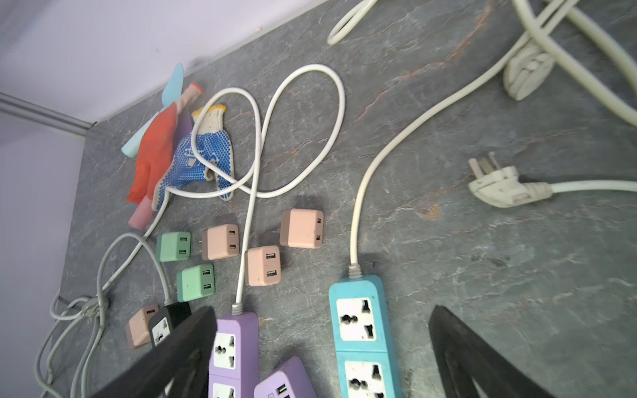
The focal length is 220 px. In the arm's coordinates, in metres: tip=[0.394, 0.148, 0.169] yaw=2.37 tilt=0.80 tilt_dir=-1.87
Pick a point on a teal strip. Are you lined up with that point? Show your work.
Teal strip: at (360, 331)
Where the gripper would land if lowered straight down: (383, 275)
Gap right in the picture ≈ -0.018 m
Gap up in the picture ≈ -0.043 m
Picture right, in the arm's axes = (cos(yaw), sin(yaw)) = (cos(2.37), sin(2.37)) = (-0.717, 0.697)
Picture up, in the arm's axes = (-sin(yaw), cos(yaw)) = (-0.697, -0.717)
Move = gap right × picture right + gap up × picture up = -0.018 × (-0.717, 0.697) + (-0.043) × (-0.697, -0.717) = (0.043, 0.018) m
New position = tip + move = (0.394, 0.148) + (0.043, 0.018) = (0.437, 0.166) m
Length of the move = √(0.043² + 0.018²) = 0.047 m
Lined up (within 0.02 m)? 0.047 ≥ 0.02, so no
